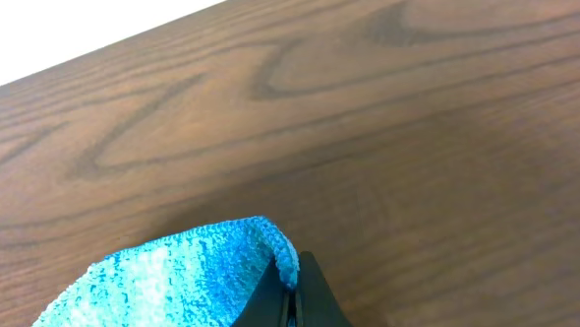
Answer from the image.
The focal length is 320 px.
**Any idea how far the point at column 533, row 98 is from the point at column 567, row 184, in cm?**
My estimate is 5.1 centimetres.

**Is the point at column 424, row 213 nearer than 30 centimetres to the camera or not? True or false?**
True.

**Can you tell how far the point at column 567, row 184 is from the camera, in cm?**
Close to 15.9 centimetres.

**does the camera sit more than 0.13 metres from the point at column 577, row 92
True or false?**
True.

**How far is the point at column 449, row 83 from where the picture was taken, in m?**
It's about 0.191 metres away.

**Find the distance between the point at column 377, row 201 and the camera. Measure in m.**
Depth: 0.174 metres.

